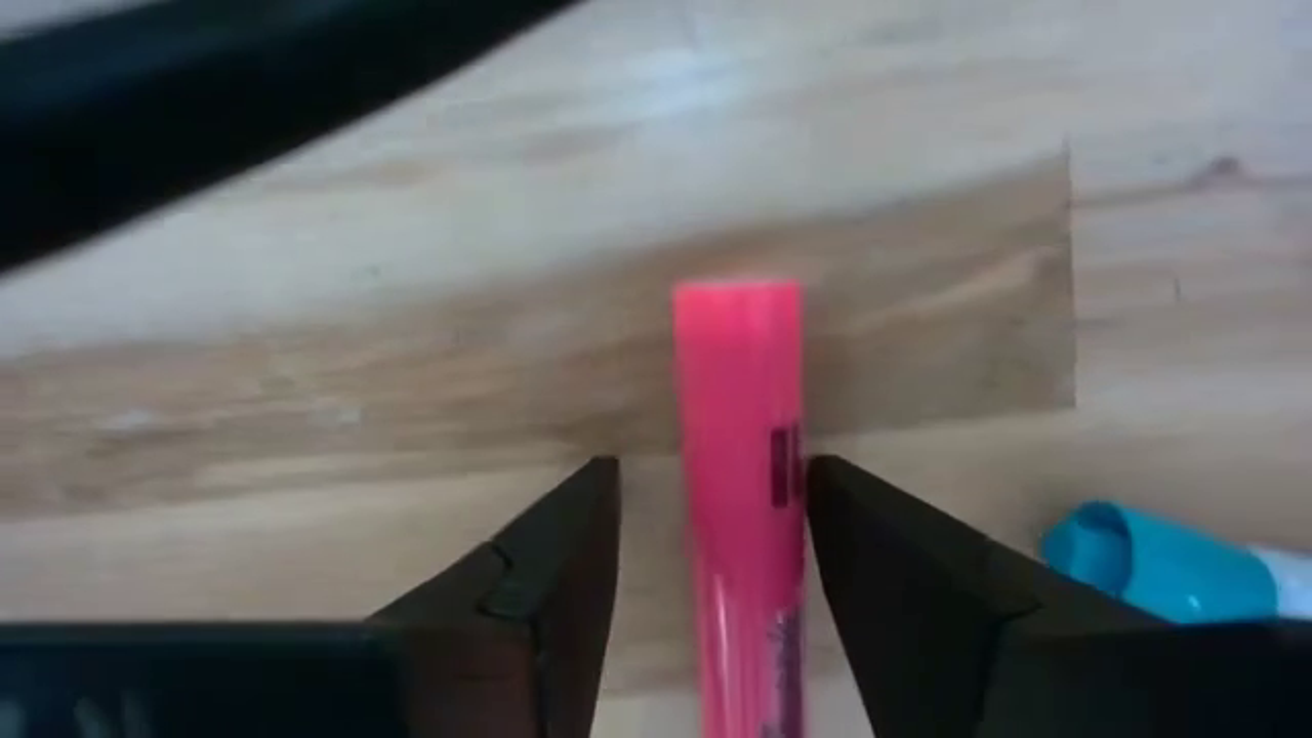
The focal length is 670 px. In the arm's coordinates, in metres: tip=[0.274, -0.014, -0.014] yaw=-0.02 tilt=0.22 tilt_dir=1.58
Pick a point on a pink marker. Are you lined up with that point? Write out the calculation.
Pink marker: at (741, 493)
Going straight down, the gripper lands at: (721, 490)
Offset right in the picture ≈ 0.003 m
Offset up in the picture ≈ 0.002 m
Picture right, in the arm's axes = (cos(yaw), sin(yaw)) = (cos(-0.02), sin(-0.02)) = (1.000, -0.020)
Picture up, in the arm's axes = (-sin(yaw), cos(yaw)) = (0.020, 1.000)
Move = offset right · picture right + offset up · picture up = 0.003 · (1.000, -0.020) + 0.002 · (0.020, 1.000) = (0.003, 0.002) m
New position = tip + move = (0.274, -0.014) + (0.003, 0.002) = (0.277, -0.012) m
Distance to move = √(0.003² + 0.002²) = 0.004 m
Lined up (within 0.02 m)? 0.004 < 0.02, so yes
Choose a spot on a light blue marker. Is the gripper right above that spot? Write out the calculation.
Light blue marker: at (1159, 564)
Going straight down, the gripper lands at: (721, 490)
Offset right in the picture ≈ 0.065 m
Offset up in the picture ≈ -0.008 m
Picture right, in the arm's axes = (cos(yaw), sin(yaw)) = (cos(-0.02), sin(-0.02)) = (1.000, -0.020)
Picture up, in the arm's axes = (-sin(yaw), cos(yaw)) = (0.020, 1.000)
Move = offset right · picture right + offset up · picture up = 0.065 · (1.000, -0.020) + (-0.008) · (0.020, 1.000) = (0.065, -0.009) m
New position = tip + move = (0.274, -0.014) + (0.065, -0.009) = (0.339, -0.023) m
Distance to move = √(0.065² + (-0.009)²) = 0.066 m
Lined up (within 0.02 m)? 0.066 ≥ 0.02, so no
